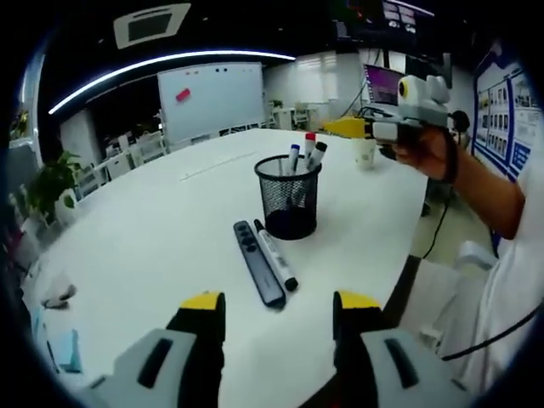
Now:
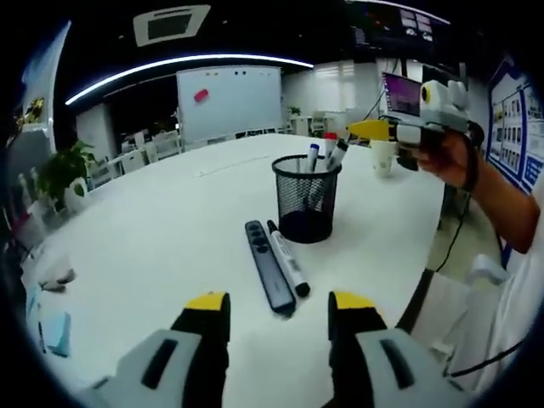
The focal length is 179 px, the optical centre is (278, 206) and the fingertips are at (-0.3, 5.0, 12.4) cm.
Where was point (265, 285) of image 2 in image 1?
[256, 282]
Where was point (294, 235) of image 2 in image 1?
[280, 232]
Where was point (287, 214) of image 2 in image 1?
[272, 213]
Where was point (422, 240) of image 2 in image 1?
[404, 231]
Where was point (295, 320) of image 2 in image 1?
[286, 313]
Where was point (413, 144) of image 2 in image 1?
[390, 141]
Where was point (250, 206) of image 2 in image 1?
[236, 206]
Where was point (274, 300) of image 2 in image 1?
[265, 296]
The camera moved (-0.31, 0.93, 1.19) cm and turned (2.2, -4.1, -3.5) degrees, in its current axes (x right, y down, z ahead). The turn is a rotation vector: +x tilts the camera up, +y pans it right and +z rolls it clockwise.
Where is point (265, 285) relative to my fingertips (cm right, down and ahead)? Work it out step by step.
Same point in image 1: (256, 282)
Lens distortion: small
Corrected for the turn = (256, 282) rotated by (-2.2, 4.1, 3.5) degrees = (264, 289)
Disparity in y = 289 - 285 = 4 px, too small to triangulate
Estimated depth ≈ 16.7 cm
Right of the camera ≈ -1.4 cm
Down from the camera ≈ 7.8 cm
Offset = (right, down, depth) - fingertips = (-1.4, 7.8, 16.7) - (-0.3, 5.0, 12.4) = (-1.1, 2.8, 4.3) cm
Between the fingers? no
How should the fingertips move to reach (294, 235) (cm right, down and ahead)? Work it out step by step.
Same point in image 1: (280, 232)
Lens distortion: small
Corrected for the turn = (280, 232) rotated by (-2.2, 4.1, 3.5) degrees = (291, 240)
Disparity in y = 240 - 235 = 5 px, too small to triangulate
Estimated depth ≈ 23.2 cm
Right of the camera = (x - centre x) * depth / focal length = (294 - 278) * 23.2 / 179 = 2.1 cm
Down from the camera = (y - centre y) * depth / focal length = (235 - 206) * 23.2 / 179 = 3.8 cm
Offset = (right, down, depth) - fingertips = (2.1, 3.8, 23.2) - (-0.3, 5.0, 12.4) = (2.4, -1.2, 10.8) cm
Between the fingers? no
